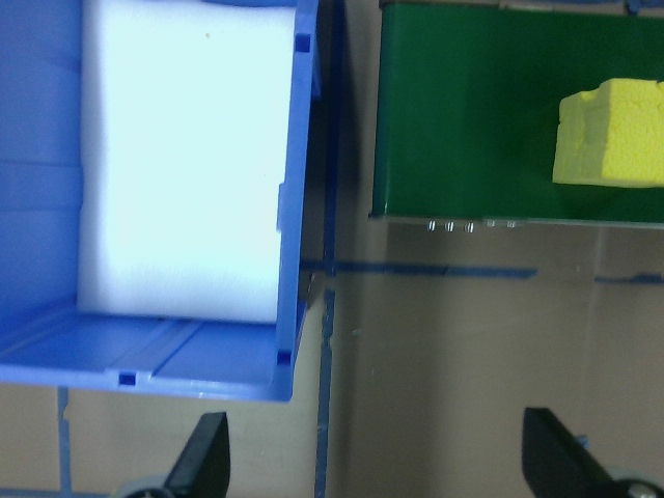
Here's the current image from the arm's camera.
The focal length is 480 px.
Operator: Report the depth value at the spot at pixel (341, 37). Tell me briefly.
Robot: Roughly 42.5 centimeters.
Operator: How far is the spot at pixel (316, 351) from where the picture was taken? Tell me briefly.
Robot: Estimated at 47.6 centimeters.
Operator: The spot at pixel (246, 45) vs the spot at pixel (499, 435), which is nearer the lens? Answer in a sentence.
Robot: The spot at pixel (246, 45) is in front.
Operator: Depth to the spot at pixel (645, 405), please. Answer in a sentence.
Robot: It's about 47.7 centimeters away.
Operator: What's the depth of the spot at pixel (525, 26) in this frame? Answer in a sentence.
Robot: Its depth is about 35.3 centimeters.
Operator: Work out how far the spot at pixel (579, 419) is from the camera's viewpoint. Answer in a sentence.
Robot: I'd estimate 48.2 centimeters.
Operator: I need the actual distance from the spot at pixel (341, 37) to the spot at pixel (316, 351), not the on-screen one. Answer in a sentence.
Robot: That's roughly 29.4 centimeters.
